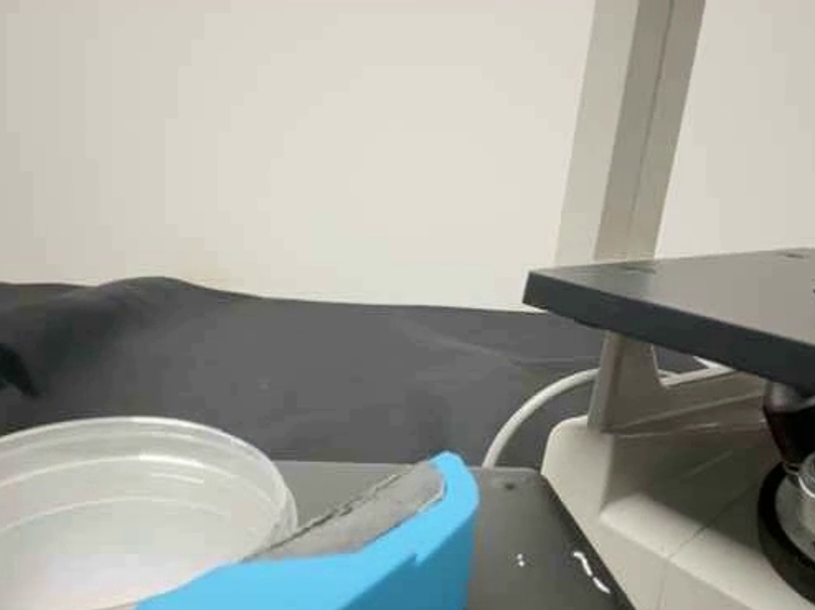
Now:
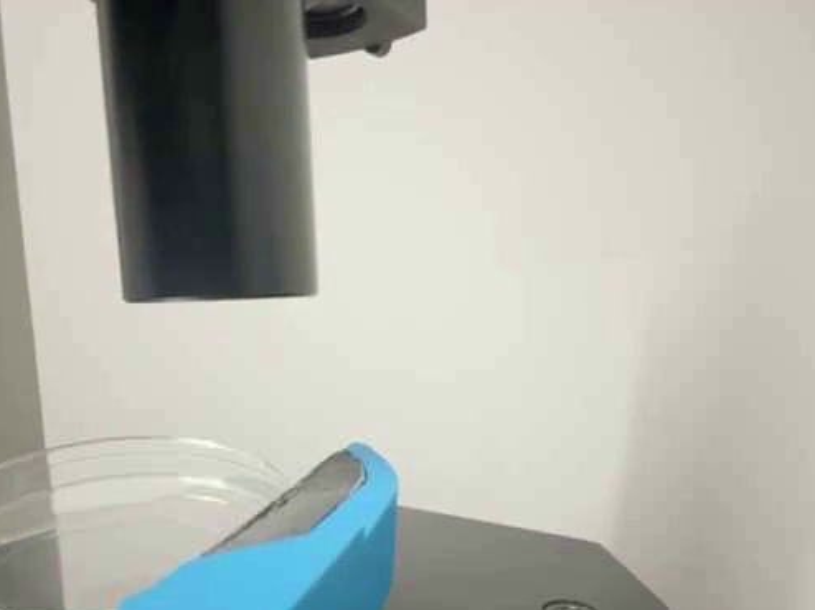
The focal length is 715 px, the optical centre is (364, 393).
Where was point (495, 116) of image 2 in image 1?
out of view
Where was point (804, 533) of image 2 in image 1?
out of view
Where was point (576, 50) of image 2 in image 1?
out of view
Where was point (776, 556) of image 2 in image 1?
out of view
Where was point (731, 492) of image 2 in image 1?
out of view
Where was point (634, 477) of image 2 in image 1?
out of view
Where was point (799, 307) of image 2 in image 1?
out of view
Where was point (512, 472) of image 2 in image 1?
out of view
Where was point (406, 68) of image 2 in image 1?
out of view
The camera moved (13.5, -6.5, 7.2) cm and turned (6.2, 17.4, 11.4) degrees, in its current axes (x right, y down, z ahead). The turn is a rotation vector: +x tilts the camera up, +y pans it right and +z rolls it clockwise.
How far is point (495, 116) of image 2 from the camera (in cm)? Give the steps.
Same point in image 1: out of view, so can't triangulate
Depth ~ 35.1 cm
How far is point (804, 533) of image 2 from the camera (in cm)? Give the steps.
Same point in image 1: out of view, so can't triangulate
Depth ~ 28.8 cm
